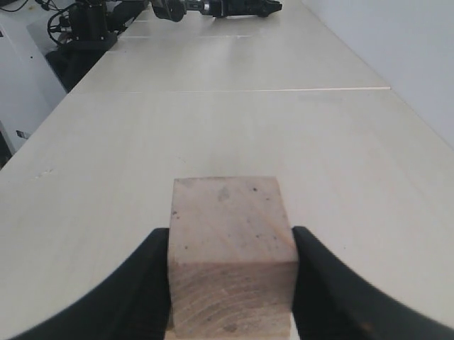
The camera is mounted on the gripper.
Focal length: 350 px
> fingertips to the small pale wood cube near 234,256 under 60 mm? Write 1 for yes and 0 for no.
1
